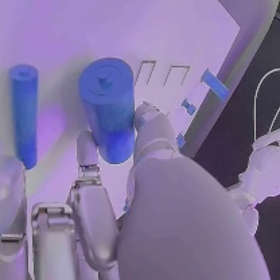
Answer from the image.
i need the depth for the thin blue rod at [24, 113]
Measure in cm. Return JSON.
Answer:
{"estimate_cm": 8.0}
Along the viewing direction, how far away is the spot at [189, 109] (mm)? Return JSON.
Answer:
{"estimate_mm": 264}
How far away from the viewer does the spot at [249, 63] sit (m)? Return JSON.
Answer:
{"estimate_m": 0.653}
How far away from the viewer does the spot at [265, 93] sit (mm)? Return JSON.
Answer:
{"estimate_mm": 646}
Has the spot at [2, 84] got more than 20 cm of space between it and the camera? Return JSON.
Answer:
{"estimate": false}
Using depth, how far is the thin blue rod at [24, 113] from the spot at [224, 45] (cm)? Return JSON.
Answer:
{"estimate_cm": 31.6}
